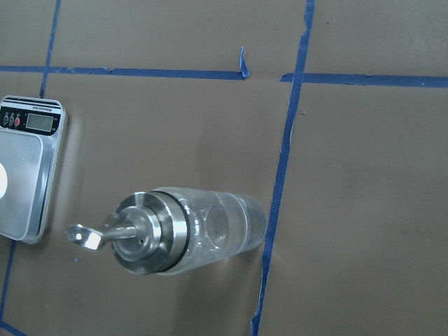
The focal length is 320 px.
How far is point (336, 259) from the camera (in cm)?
30.8
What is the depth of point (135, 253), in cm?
19.3
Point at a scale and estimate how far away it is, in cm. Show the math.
Position in the image: (33, 122)
Opposite edges: (33, 98), (33, 243)
Span in the image = 243 − 98 = 145 px
Physical span ≈ 21.0 cm
Distance = focal length × physical span ÷ span in the image = 320 × 21.0 ÷ 145 = 46.3 cm
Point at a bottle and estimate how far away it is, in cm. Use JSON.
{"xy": [169, 231], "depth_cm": 19.4}
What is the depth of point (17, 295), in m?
0.480
